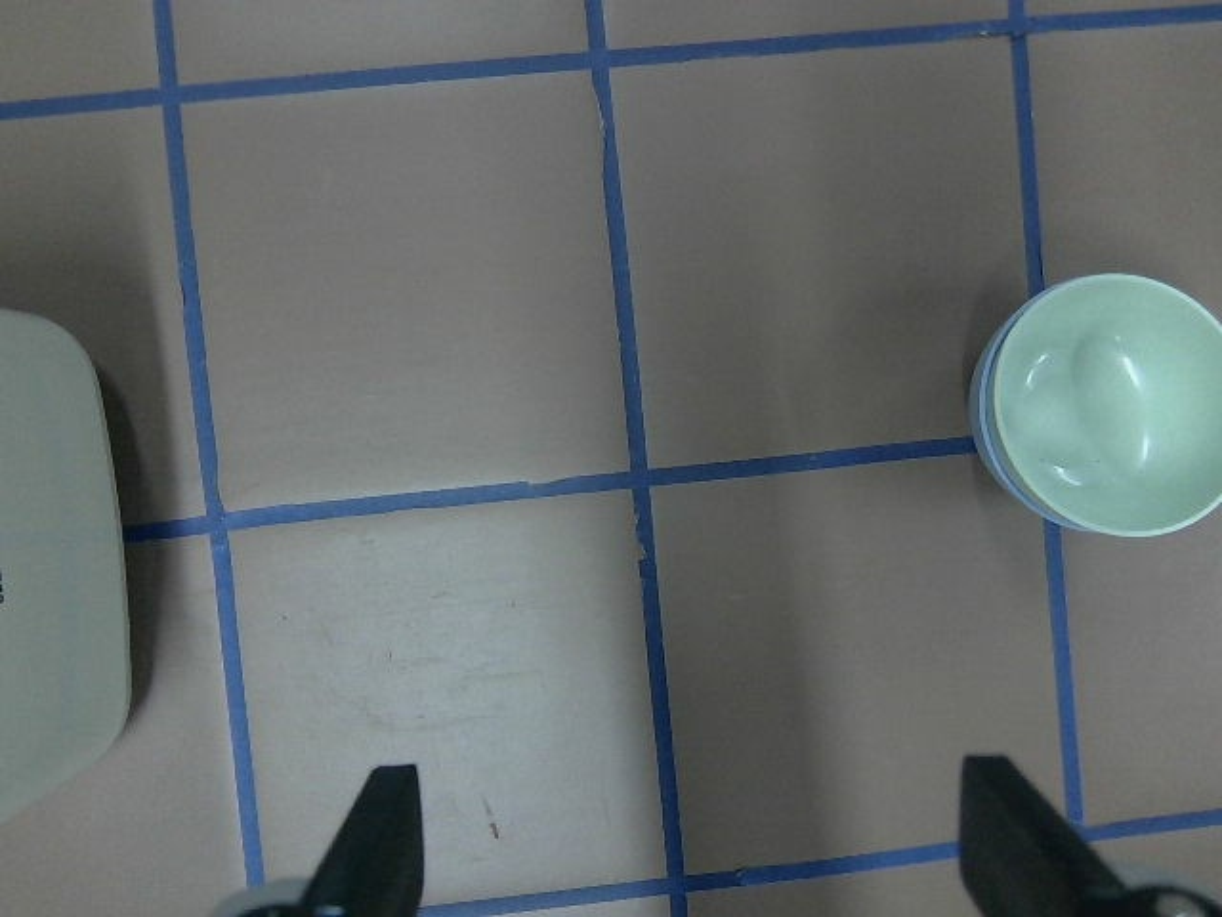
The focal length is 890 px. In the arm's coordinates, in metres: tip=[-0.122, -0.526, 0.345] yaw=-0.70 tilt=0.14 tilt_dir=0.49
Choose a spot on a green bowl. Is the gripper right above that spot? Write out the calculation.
Green bowl: pixel (1100, 396)
Spot straight below the gripper: (612, 571)
Gap right in the image ≈ 0.278 m
Gap up in the image ≈ 0.094 m
Image right, in the arm's axes = (cos(yaw), sin(yaw)) = (cos(-0.70), sin(-0.70)) = (0.765, -0.644)
Image up, in the arm's axes = (-sin(yaw), cos(yaw)) = (0.644, 0.765)
Move = gap right × image right + gap up × image up = 0.278 × (0.765, -0.644) + 0.094 × (0.644, 0.765) = (0.273, -0.107) m
New position = tip + move = (-0.122, -0.526) + (0.273, -0.107) = (0.151, -0.633) m
Length of the move = √(0.273² + (-0.107)²) = 0.293 m
Lined up (within 0.02 m)? 0.293 ≥ 0.02, so no
